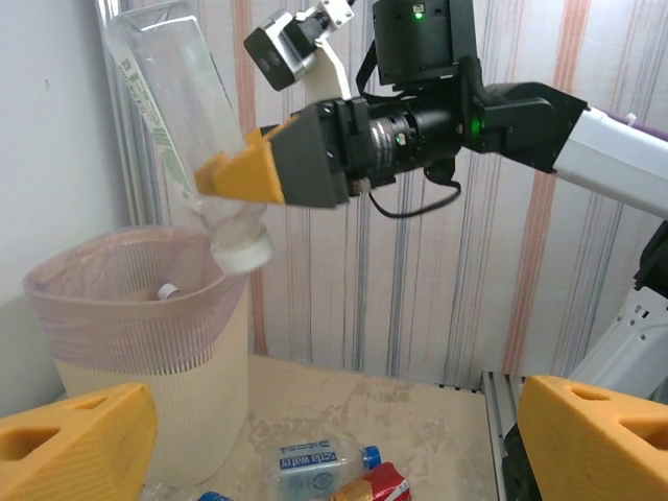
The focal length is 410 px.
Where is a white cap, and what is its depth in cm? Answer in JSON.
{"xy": [235, 256], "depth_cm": 26.8}
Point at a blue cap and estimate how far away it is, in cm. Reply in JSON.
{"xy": [372, 459], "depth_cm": 55.9}
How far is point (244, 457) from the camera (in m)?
0.60
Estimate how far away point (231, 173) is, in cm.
23.7
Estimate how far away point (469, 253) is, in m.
0.73
